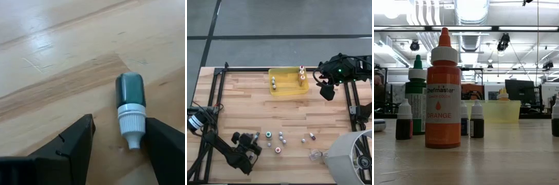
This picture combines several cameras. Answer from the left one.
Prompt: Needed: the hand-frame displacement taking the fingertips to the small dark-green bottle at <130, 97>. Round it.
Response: right 1 cm, up 2 cm, back 1 cm

